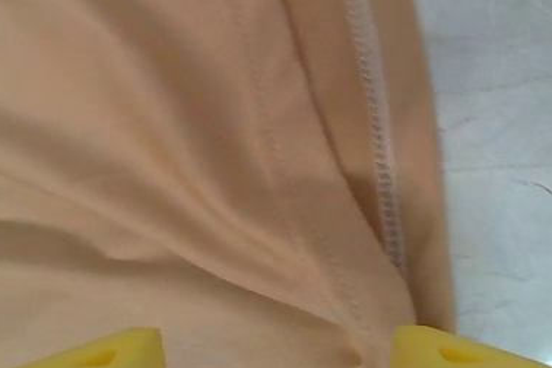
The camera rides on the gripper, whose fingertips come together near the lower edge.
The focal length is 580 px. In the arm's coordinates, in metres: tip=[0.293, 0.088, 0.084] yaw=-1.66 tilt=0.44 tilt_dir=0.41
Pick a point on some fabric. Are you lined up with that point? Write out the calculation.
Fabric: pixel (119, 94)
Where the gripper would land: (329, 246)
Offset right in the picture: about -0.064 m
Offset up in the picture: about 0.044 m
Picture right, in the arm's axes = (cos(yaw), sin(yaw)) = (cos(-1.66), sin(-1.66)) = (-0.089, -0.996)
Picture up, in the arm's axes = (-sin(yaw), cos(yaw)) = (0.996, -0.089)
Move = offset right * picture right + offset up * picture up = -0.064 * (-0.089, -0.996) + 0.044 * (0.996, -0.089) = (0.050, 0.060) m
New position = tip + move = (0.293, 0.088) + (0.050, 0.060) = (0.343, 0.148) m
Distance to move = sqrt(0.050^2 + 0.060^2) = 0.078 m
Lined up (within 0.02 m)? 0.078 >= 0.02, so no
